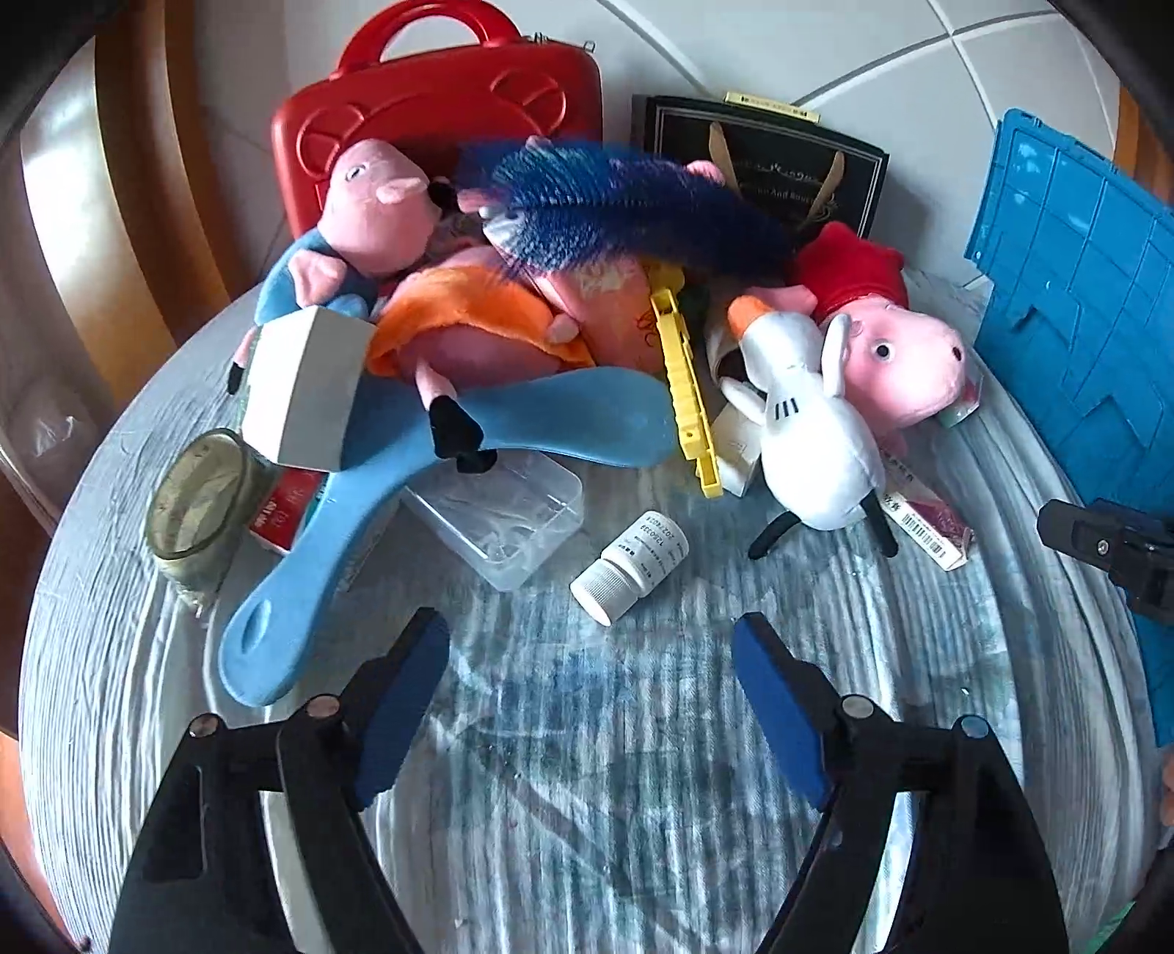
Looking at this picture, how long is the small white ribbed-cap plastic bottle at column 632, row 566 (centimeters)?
Somewhere around 5.4 centimeters.
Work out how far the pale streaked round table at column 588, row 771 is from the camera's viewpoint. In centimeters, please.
Roughly 15.4 centimeters.
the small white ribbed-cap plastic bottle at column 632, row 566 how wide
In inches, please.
1.1 inches
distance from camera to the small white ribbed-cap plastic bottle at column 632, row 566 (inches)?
7.2 inches or so.
